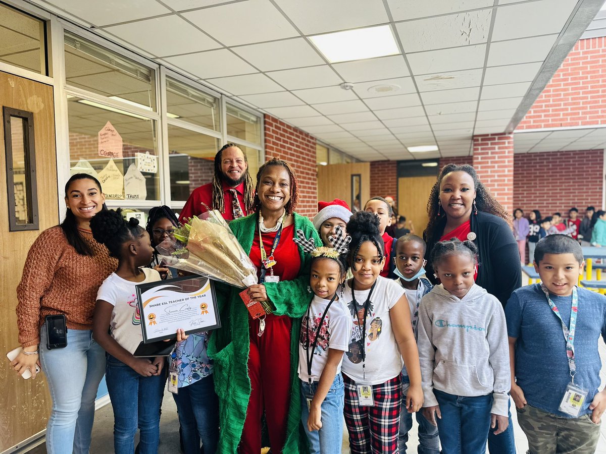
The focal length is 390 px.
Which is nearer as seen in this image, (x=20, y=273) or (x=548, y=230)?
(x=20, y=273)

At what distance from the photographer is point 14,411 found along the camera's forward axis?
234cm

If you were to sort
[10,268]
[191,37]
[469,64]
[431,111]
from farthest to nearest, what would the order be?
[431,111]
[469,64]
[191,37]
[10,268]

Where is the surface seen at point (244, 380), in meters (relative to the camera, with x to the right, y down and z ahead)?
(-0.26, 0.68, 1.72)

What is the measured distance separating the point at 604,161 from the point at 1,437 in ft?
40.0

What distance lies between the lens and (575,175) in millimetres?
9844

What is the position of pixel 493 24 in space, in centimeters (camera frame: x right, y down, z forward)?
(136, -144, 275)

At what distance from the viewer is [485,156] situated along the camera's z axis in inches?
255

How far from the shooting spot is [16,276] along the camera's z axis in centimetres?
239

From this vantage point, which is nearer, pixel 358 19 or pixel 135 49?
pixel 358 19

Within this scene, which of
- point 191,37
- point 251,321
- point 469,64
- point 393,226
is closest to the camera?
point 251,321

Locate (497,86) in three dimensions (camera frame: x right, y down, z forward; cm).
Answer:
(207, -150, 413)

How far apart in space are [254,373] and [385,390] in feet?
1.91

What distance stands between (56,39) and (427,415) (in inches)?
126

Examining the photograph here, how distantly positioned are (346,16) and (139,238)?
2001 millimetres

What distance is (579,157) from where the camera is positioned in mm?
9789

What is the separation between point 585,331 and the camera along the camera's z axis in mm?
1582

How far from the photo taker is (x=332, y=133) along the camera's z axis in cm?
648

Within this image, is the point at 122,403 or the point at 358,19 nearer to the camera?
the point at 122,403

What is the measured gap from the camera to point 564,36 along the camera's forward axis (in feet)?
9.61

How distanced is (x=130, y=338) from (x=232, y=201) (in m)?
1.20

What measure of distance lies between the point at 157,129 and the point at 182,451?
8.83 ft

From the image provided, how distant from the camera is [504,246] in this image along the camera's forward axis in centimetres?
184
